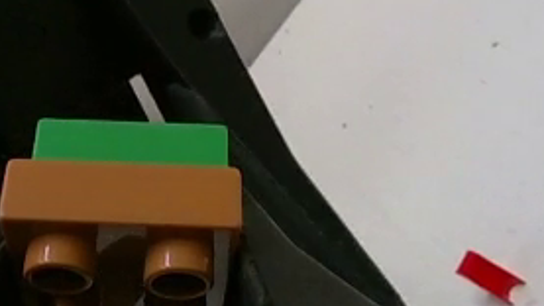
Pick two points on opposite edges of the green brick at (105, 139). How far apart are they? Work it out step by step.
Physical span ~ 3.1 cm
Opposite edges: (36, 137), (227, 145)
Span in the image = sqrt((227 - 36)**2 + (145 - 137)**2) = 191 px
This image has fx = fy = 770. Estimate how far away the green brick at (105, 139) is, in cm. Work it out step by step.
Depth = focal length * physical span / span in the image = 770 * 3.1 / 191 = 12.5 cm
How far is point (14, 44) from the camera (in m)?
0.187
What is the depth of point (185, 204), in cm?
10.6
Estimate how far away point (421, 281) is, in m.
0.497
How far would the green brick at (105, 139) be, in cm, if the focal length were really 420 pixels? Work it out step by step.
Depth = focal length * physical span / span in the image = 420 * 3.1 / 191 = 6.8 cm
